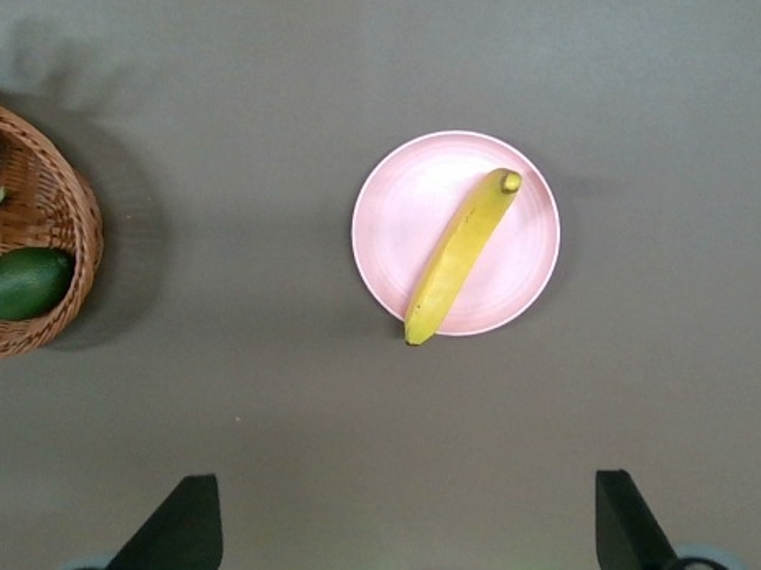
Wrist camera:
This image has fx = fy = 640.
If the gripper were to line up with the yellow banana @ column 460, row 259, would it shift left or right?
right
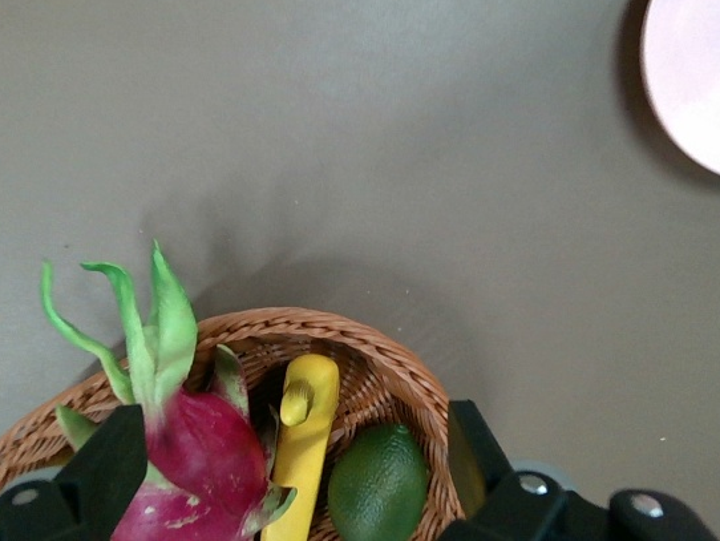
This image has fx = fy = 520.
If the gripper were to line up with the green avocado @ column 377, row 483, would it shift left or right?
right
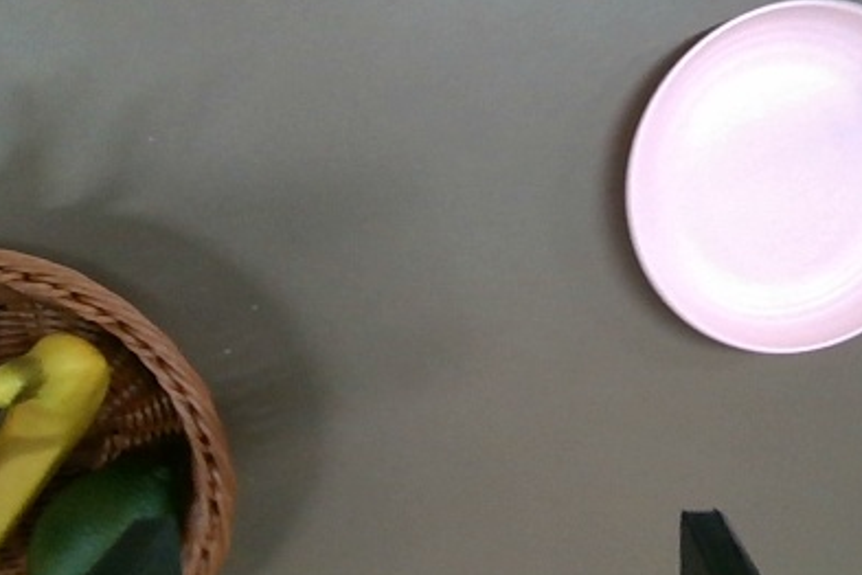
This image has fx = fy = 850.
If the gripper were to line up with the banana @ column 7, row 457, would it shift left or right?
left
